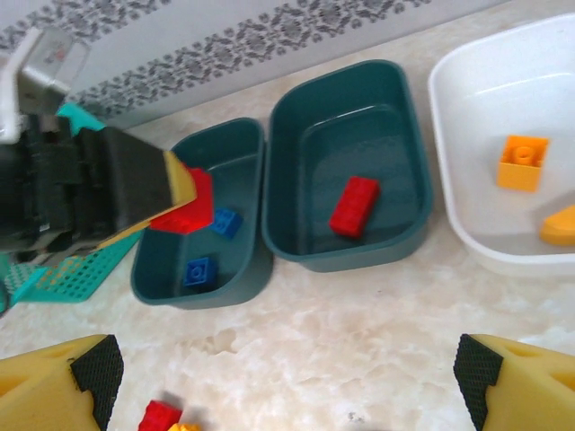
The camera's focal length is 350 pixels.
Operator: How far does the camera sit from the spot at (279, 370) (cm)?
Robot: 34.6 cm.
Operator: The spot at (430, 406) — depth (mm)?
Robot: 279 mm.
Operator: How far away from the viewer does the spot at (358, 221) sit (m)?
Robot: 0.364 m.
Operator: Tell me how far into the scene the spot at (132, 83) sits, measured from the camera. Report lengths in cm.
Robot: 62.7 cm.
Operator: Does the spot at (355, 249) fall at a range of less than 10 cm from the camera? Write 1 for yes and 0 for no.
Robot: 0
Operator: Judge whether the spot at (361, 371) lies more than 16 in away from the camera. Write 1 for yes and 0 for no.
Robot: 0
